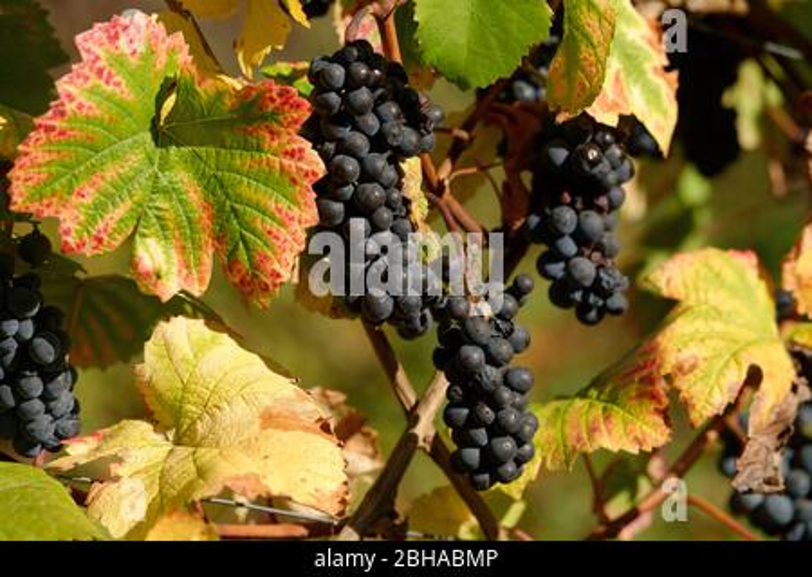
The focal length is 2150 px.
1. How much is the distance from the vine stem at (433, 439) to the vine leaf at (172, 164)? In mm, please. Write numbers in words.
one hundred ninety-two millimetres
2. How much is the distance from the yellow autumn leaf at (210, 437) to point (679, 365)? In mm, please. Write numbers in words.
two hundred fifty-eight millimetres
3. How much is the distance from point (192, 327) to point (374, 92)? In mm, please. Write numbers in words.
one hundred forty-four millimetres
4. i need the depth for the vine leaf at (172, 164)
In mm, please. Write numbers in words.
nine hundred fifty-eight millimetres
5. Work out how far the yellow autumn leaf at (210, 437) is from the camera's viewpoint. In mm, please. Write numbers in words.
nine hundred fifty-six millimetres
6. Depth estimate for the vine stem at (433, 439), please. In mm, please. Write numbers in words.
one thousand forty millimetres
